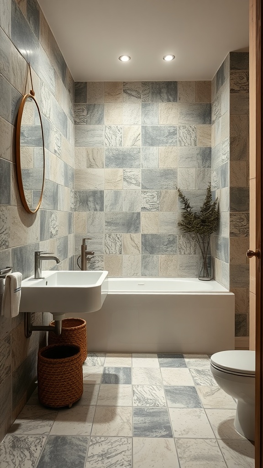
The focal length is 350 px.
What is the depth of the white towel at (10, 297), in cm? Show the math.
Edges: (14, 272), (9, 318)
True span ~ 23.9 cm
Apparent span = sqrt((14 - 9)**2 + (318 - 272)**2) = 46 px
Depth = focal length * true span / apparent span = 350 * 23.9 / 46 = 181.8 cm
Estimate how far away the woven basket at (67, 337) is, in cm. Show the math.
Edges: (82, 319), (82, 363)
True span ~ 34.0 cm
Apparent span = 363 - 319 = 44 px
Depth = focal length * true span / apparent span = 350 * 34.0 / 44 = 270.5 cm
